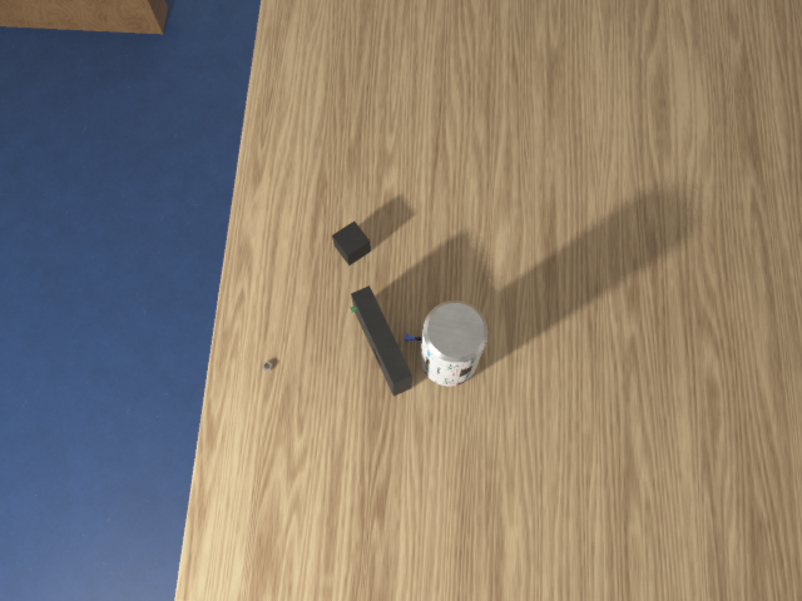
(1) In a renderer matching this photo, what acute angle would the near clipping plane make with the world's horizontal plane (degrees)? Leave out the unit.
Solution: 19
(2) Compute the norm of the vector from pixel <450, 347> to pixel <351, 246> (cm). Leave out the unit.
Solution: 20.4
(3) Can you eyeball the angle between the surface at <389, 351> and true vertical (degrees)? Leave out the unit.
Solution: 90
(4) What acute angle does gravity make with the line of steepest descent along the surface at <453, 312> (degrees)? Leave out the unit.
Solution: 90
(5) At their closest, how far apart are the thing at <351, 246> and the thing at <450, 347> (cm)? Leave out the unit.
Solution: 13.1
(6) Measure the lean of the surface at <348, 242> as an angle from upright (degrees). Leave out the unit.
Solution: 89
